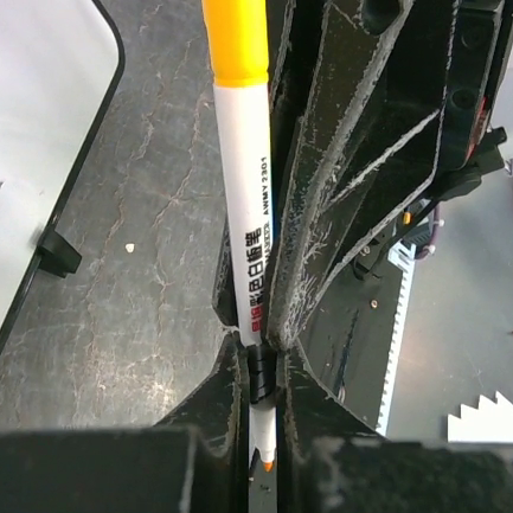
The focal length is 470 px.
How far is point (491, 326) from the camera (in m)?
0.584
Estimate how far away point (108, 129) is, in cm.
34.5
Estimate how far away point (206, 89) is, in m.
0.412
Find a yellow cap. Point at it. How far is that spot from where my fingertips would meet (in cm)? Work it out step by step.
Where the fingertips would meet: pixel (265, 346), depth ≈ 14.9 cm
Yellow cap: pixel (237, 29), depth ≈ 8.2 cm
Forward = object depth − fingertip depth = 8.2 − 14.9 = -6.7 cm
Right of the fingertips ≈ -0.4 cm
Down from the fingertips ≈ -6.5 cm
Total distance = √(forward² + right² + down²) = √((-6.7)² + (-0.4)² + (-6.5)²) = 9.3 cm
